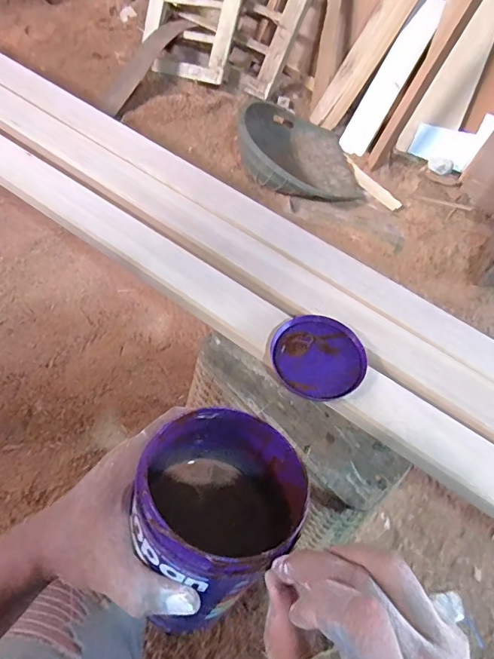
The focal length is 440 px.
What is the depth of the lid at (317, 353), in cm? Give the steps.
Edge pixels: (269, 357), (367, 357)
Physical span: about 11.4 cm
Span in the image = 367 - 269 = 98 px
Distance = focal length * physical span / span in the image = 440 * 11.4 / 98 = 51.2 cm
